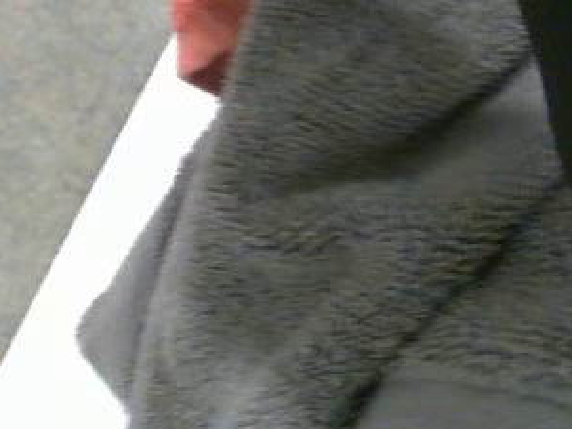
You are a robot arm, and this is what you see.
Operator: Estimate depth: point (79, 271). Report lengths in centimeters. Roughly is fine. Reply in plain English.
Robot: The camera is 54 centimetres from point (79, 271).
Operator: I'm wondering how far point (193, 117) is from point (23, 288). Report lengths in centimeters. Roughly is fine. Reply in plain English.
Robot: roughly 19 centimetres
Operator: how far away is point (65, 239) from the camera in this shot
Report lengths in centimeters. Roughly is fine. Reply in plain English.
Robot: Close to 57 centimetres.
Operator: For this image, is point (23, 288) less than 90 centimetres away from the camera?
Robot: yes
Operator: Report the point-to-point distance between point (65, 239) and point (58, 81). Report lengths in centimeters. Roughly is fine. Reply in plain English.
Robot: It's about 12 centimetres.
Operator: how far between point (44, 408) and point (161, 113)
Report lengths in centimeters. Roughly is fine. Reply in plain English.
Robot: The distance is about 23 centimetres.
Operator: Check: point (44, 408) nearer than 27 centimetres to camera?
Robot: no
